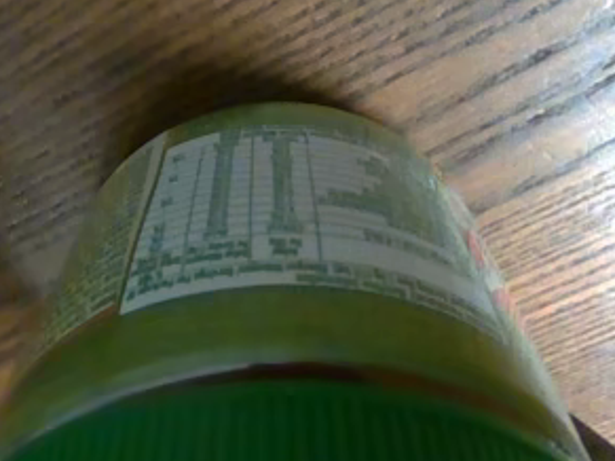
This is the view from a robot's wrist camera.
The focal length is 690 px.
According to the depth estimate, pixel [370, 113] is 109 mm from the camera.
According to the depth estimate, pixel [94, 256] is 88 mm from the camera.
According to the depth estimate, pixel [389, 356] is 65 mm from the camera.
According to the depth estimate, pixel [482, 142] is 113 mm from the camera.
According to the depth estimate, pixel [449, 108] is 110 mm from the camera.
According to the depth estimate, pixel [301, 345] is 64 mm from the camera.
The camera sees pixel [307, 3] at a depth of 99 mm.
